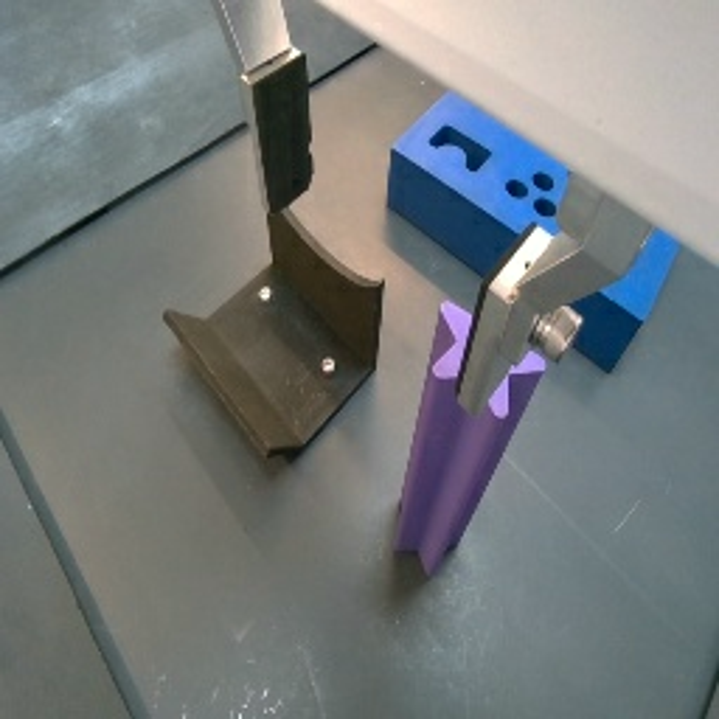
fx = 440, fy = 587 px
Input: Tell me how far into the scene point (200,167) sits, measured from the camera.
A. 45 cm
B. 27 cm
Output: A
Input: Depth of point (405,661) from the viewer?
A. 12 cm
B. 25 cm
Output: B
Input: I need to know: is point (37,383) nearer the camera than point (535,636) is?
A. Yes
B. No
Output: B
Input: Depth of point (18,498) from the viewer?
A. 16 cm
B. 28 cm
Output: B
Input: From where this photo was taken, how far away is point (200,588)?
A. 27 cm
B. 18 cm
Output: A
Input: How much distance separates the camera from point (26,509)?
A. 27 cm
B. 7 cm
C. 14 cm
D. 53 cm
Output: A
